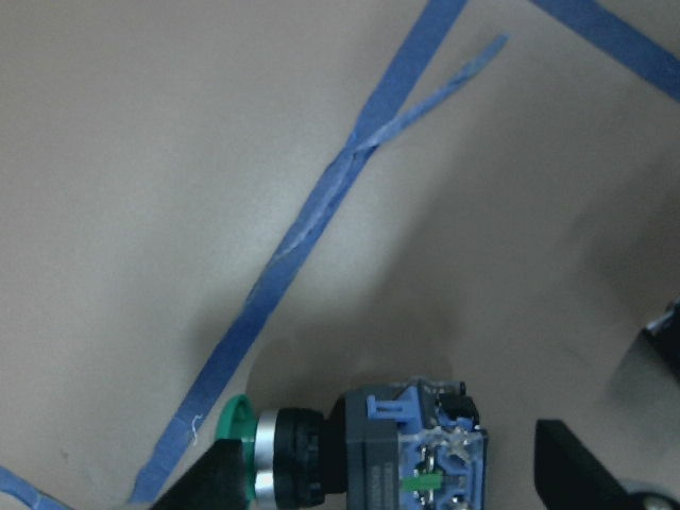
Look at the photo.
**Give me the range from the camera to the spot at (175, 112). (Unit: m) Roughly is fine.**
Approximately 0.16 m.

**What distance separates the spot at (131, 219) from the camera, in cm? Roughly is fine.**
Approximately 16 cm.

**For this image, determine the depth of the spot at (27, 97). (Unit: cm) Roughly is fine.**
Approximately 16 cm.

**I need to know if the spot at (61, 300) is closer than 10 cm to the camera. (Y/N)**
N.

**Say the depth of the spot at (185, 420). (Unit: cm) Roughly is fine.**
Approximately 17 cm.

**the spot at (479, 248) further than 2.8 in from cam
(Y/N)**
Y.

